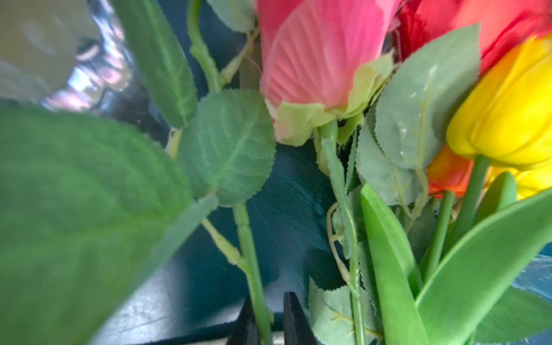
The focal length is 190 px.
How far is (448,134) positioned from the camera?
89 mm

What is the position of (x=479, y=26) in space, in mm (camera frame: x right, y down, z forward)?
(79, -57, 74)

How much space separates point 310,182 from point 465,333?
0.10 meters

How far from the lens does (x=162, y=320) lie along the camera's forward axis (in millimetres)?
93

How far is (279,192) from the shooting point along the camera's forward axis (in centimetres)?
10.7

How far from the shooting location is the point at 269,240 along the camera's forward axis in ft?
0.35

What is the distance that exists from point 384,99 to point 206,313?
0.420 ft

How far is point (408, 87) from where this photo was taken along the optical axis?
82 millimetres

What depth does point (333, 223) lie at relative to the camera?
10.8 centimetres

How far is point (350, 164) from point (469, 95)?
2.18 inches

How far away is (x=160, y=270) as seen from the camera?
9.2cm

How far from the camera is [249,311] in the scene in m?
0.08

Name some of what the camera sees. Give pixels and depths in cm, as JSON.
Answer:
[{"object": "rose stem", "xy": [254, 269], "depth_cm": 9.0}]

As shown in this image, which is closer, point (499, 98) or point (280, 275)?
point (499, 98)

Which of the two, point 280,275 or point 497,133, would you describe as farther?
point 280,275

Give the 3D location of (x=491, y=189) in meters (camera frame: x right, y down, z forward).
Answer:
(0.100, 0.002, 0.088)

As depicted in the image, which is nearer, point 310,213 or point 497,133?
point 497,133

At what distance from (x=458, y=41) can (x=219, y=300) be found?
14.8 cm
